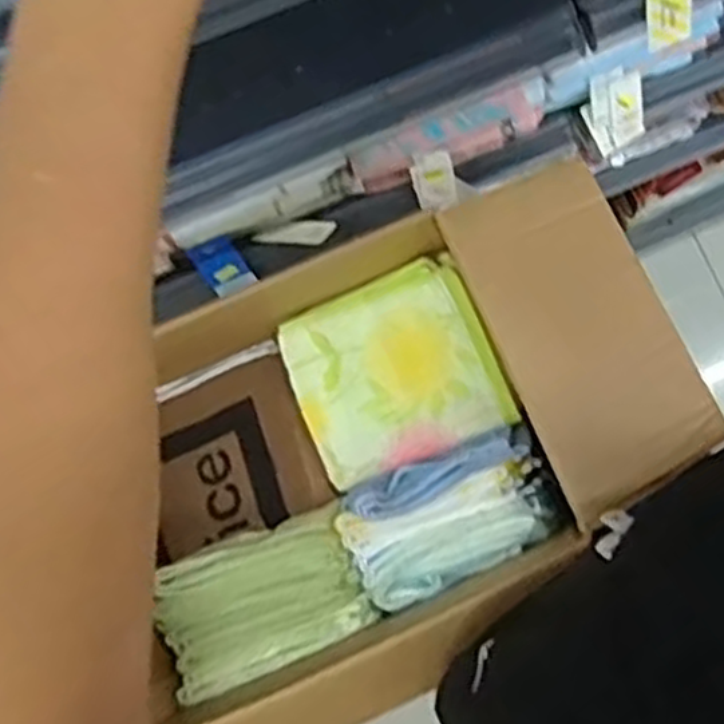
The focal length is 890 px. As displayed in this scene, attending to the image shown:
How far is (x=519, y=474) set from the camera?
862 mm

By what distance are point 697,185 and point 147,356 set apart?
1.231 m

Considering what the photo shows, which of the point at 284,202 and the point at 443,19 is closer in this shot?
the point at 443,19

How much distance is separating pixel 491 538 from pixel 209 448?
0.294 m

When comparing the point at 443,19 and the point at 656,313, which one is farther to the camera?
the point at 656,313

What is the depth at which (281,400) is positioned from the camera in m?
0.937

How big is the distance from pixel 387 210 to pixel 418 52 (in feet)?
0.724

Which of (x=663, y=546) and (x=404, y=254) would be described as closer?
(x=663, y=546)

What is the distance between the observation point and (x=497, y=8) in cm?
66.1

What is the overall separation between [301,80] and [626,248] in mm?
319

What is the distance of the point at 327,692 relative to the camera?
2.459ft

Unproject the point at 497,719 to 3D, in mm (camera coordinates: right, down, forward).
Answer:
(94, 230, 635)

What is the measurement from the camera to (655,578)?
527mm

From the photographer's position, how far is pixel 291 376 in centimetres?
91.0

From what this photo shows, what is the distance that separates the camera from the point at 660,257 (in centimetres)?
144.5

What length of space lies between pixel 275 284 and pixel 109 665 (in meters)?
0.596

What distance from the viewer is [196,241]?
2.857 feet

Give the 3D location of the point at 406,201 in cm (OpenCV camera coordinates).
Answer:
(4.5, -16.1, 88.2)

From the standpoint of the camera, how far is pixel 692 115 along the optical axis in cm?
103.6

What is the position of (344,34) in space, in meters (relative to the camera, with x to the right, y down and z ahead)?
(-0.015, -0.254, 0.669)

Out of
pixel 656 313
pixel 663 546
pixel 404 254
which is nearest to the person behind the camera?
pixel 663 546

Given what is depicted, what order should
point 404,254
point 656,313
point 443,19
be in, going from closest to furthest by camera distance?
point 443,19 < point 656,313 < point 404,254

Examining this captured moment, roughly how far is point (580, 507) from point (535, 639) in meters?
0.144
